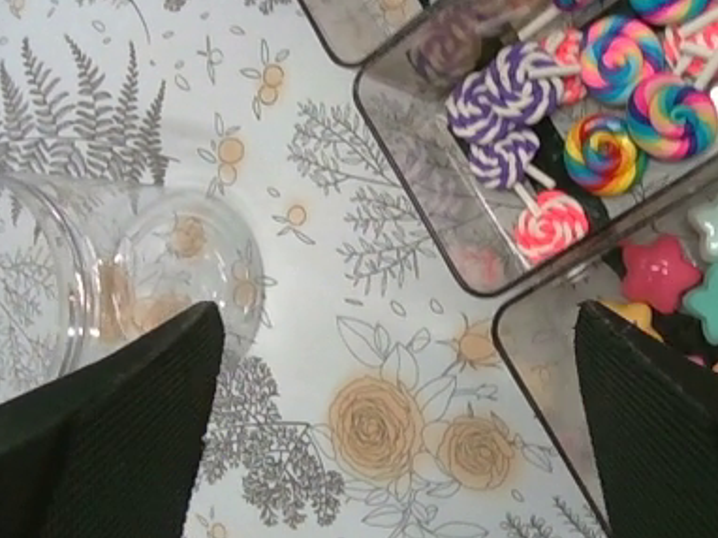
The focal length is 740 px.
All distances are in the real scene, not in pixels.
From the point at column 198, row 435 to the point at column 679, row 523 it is 8.2 cm.
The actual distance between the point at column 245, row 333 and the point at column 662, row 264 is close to 16.9 cm.
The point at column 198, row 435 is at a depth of 13.7 cm.
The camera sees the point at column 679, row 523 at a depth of 9.3 cm.
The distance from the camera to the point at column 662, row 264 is 22.6 cm.
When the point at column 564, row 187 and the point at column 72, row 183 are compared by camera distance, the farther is the point at column 72, row 183.
